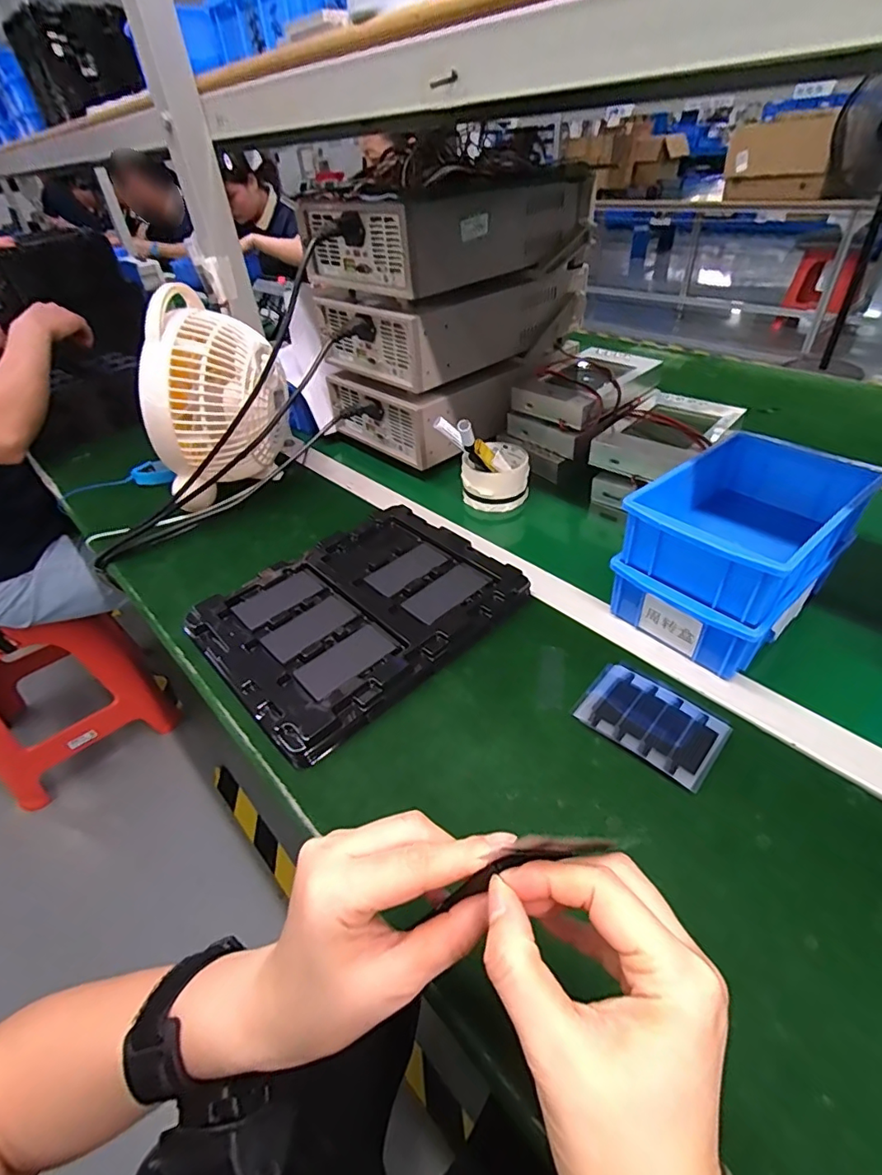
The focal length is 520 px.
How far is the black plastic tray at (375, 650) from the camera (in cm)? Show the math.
Opposite edges: (276, 749), (515, 568)
True span: about 29.6 cm
Span in the image = sqrt((515 - 276)^2 + (749 - 568)^2) = 300 px
Distance from the camera = focal length * true span / span in the image = 520 * 29.6 / 300 = 51.3 cm
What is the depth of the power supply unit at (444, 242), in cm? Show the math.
Opposite edges: (303, 237), (592, 205)
True span: about 37.7 cm
Span in the image = sqrt((592 - 303)^2 + (237 - 205)^2) = 291 px
Distance from the camera = focal length * true span / span in the image = 520 * 37.7 / 291 = 67.4 cm
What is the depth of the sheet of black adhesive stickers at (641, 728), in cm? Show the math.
Opposite edges: (590, 685), (715, 761)
True span: about 11.6 cm
Span in the image = sqrt((715 - 590)^2 + (761 - 685)^2) = 146 px
Distance from the camera = focal length * true span / span in the image = 520 * 11.6 / 146 = 41.3 cm
